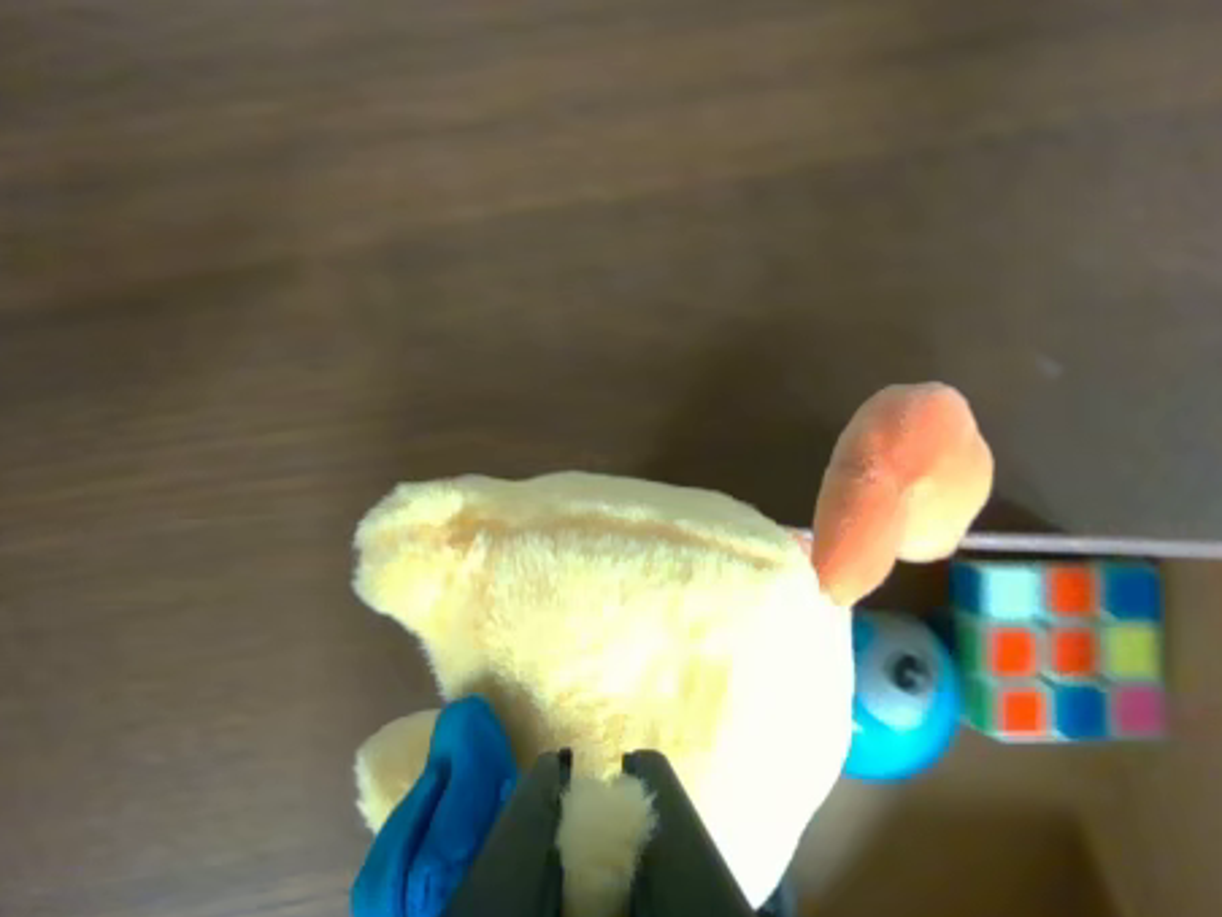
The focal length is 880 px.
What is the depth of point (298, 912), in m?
0.339
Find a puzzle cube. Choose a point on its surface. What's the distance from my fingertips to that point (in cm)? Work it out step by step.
Where the fingertips would meet: pixel (600, 800), depth ≈ 9.5 cm
Puzzle cube: pixel (1055, 620), depth ≈ 28.2 cm
Ahead = object depth − fingertip depth = 28.2 − 9.5 = 18.7 cm
Right of the fingertips ≈ 14.5 cm
Down from the fingertips ≈ 0.9 cm
Total distance = √(ahead² + right² + down²) = √(18.7² + 14.5² + 0.9²) = 23.7 cm
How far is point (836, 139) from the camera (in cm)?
34.6
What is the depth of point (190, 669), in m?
0.344
